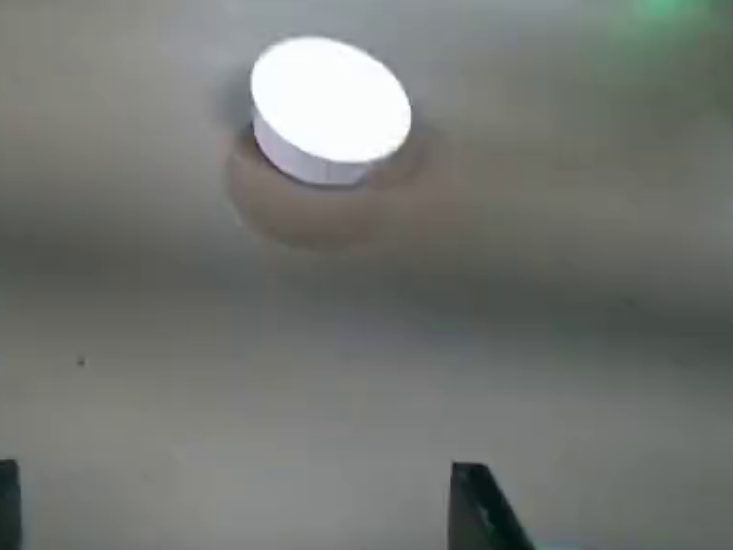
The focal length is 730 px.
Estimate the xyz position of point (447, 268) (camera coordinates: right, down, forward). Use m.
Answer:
(0.056, -0.005, 0.530)

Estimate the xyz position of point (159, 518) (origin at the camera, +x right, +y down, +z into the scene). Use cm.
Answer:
(-10.8, 12.7, 37.6)

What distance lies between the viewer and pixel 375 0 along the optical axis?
0.669 meters

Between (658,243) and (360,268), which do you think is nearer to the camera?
(360,268)

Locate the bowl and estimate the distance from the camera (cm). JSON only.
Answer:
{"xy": [326, 110], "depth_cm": 51.4}

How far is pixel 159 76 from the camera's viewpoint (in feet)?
1.750

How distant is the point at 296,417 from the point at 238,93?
0.260m

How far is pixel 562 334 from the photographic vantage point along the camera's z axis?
53.3 cm

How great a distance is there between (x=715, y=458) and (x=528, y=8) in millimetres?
454

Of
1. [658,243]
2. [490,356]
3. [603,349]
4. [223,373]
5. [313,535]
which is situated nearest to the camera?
[313,535]

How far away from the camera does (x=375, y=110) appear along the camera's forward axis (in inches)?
20.78

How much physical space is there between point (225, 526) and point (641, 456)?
0.277 metres

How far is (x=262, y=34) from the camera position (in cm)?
59.6

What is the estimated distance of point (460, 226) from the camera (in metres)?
0.555

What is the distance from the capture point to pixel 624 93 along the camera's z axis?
28.21 inches

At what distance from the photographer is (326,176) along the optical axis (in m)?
0.519

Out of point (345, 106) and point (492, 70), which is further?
point (492, 70)

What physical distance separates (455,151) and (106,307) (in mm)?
307
